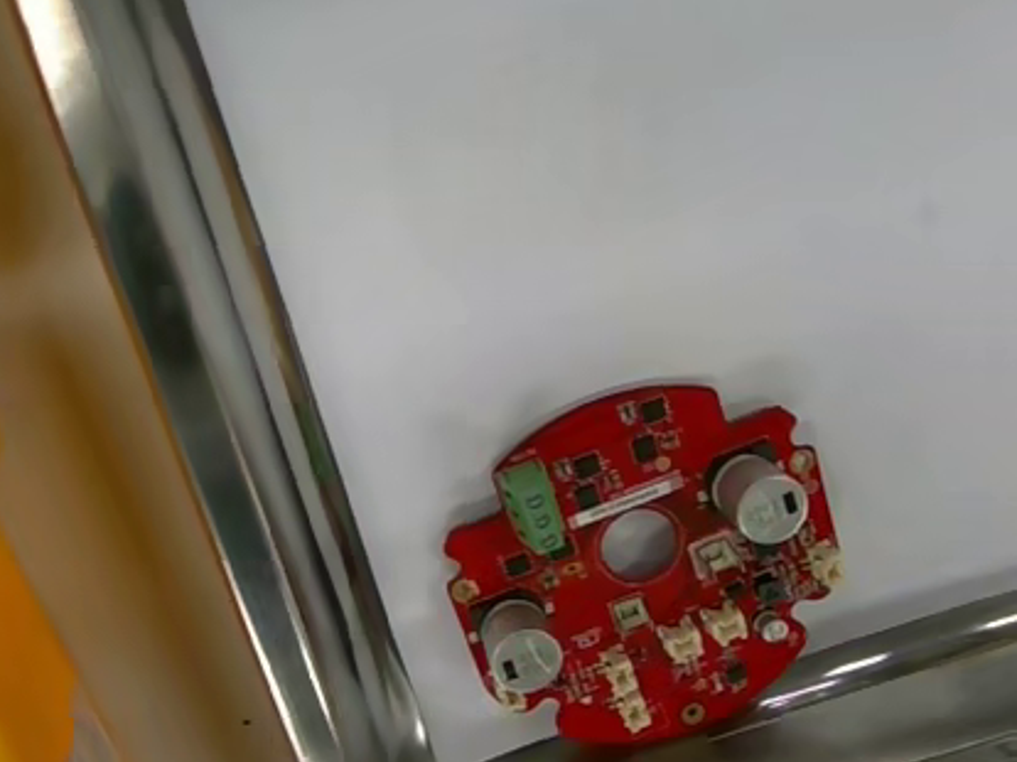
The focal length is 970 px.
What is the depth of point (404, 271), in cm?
19.9
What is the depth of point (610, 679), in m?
0.233
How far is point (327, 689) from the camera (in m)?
0.204
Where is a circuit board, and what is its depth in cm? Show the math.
Pixel: (642, 564)
Edge pixels: (457, 612), (831, 518)
Apparent size = √((831 − 457)² + (612 − 518)²) = 386 px
Actual size ≈ 9.2 cm
Depth = focal length × actual size ÷ apparent size = 970 × 9.2 ÷ 386 = 23.1 cm
